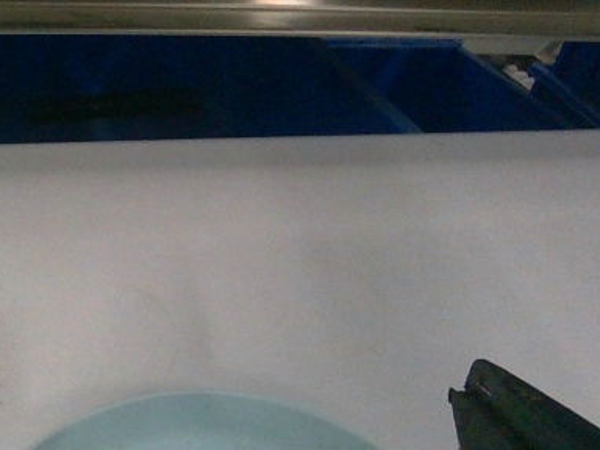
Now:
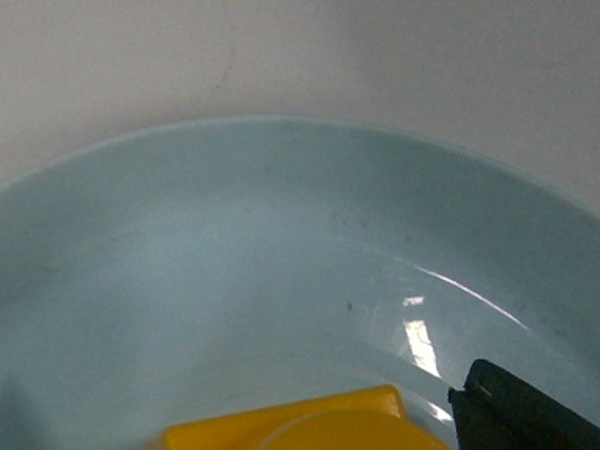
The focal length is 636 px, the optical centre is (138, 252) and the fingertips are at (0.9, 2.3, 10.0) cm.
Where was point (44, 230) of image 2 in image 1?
out of view
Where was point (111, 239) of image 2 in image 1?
out of view
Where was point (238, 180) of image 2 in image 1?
[184, 425]
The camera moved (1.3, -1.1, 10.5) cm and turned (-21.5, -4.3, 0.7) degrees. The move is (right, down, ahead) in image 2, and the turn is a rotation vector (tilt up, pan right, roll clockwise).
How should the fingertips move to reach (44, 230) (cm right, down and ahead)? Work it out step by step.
Match in image 1: out of view, so can't triangulate
Estimated depth ≈ 11.4 cm
Right of the camera = (x - centre x) · depth / focal length = (44 - 138) · 11.4 / 636 = -1.7 cm
Down from the camera = (y - centre y) · depth / focal length = (230 - 252) · 11.4 / 636 = -0.4 cm
Offset = (right, down, depth) - fingertips = (-1.7, -0.4, 11.4) - (0.9, 2.3, 10.0) = (-2.6, -2.7, 1.4) cm
Between the fingers? no
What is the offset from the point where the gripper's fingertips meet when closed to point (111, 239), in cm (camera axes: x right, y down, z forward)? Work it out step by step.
Match in image 1: out of view, so can't triangulate
Estimated depth ≈ 11.9 cm
Right of the camera = (x - centre x) · depth / focal length = (111 - 138) · 11.9 / 636 = -0.5 cm
Down from the camera = (y - centre y) · depth / focal length = (239 - 252) · 11.9 / 636 = -0.2 cm
Offset = (right, down, depth) - fingertips = (-0.5, -0.2, 11.9) - (0.9, 2.3, 10.0) = (-1.4, -2.5, 1.9) cm
Between the fingers? no
